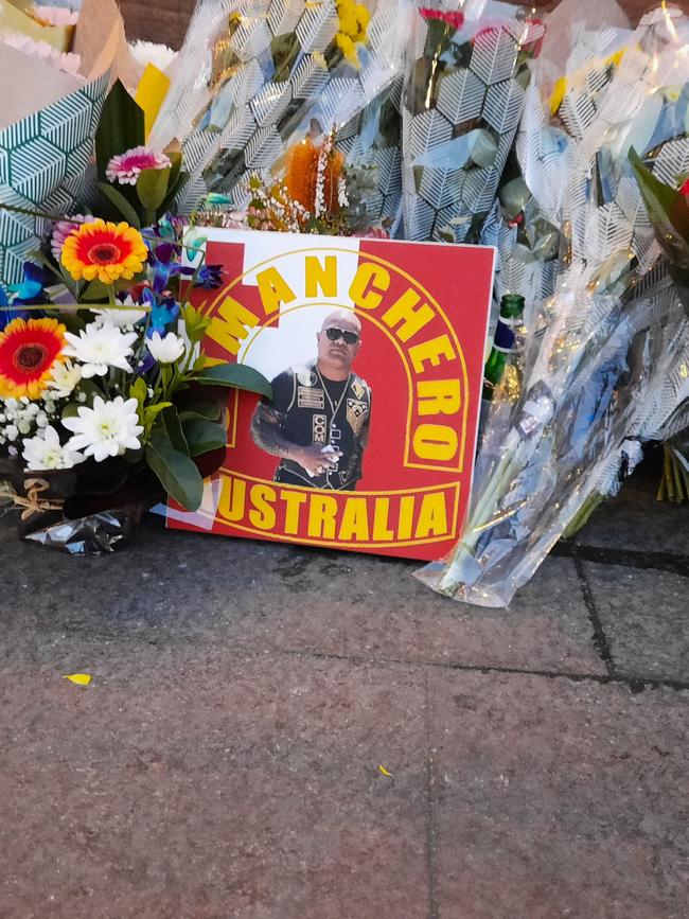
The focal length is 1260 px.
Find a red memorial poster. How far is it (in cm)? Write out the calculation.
Pixel: (347, 390)
Edge pixels: (337, 546), (356, 241)
Apparent size = sqrt((356 - 337)**2 + (546 - 241)**2) = 306 px
True size ~ 33.1 cm
Depth = focal length * true size / apparent size = 1260 * 33.1 / 306 = 136.3 cm
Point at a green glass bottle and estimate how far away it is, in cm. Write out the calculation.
Pixel: (502, 341)
Edge pixels: (487, 400), (516, 294)
Apparent size = sqrt((516 - 487)**2 + (400 - 294)**2) = 110 px
True size ~ 12.2 cm
Depth = focal length * true size / apparent size = 1260 * 12.2 / 110 = 139.7 cm
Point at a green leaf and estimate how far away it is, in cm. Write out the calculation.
Pixel: (118, 127)
Edge pixels: (104, 180), (126, 90)
Apparent size = sqrt((126 - 104)**2 + (180 - 90)**2) = 93 px
True size ~ 10.0 cm
Depth = focal length * true size / apparent size = 1260 * 10.0 / 93 = 135.5 cm
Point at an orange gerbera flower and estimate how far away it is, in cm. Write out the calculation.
Pixel: (104, 251)
Edge pixels: (63, 253), (147, 250)
Apparent size = sqrt((147 - 63)**2 + (253 - 250)**2) = 84 px
True size ~ 8.3 cm
Depth = focal length * true size / apparent size = 1260 * 8.3 / 84 = 124.5 cm
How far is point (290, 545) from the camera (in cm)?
142.4
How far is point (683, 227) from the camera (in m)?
1.229
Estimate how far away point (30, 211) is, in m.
1.264
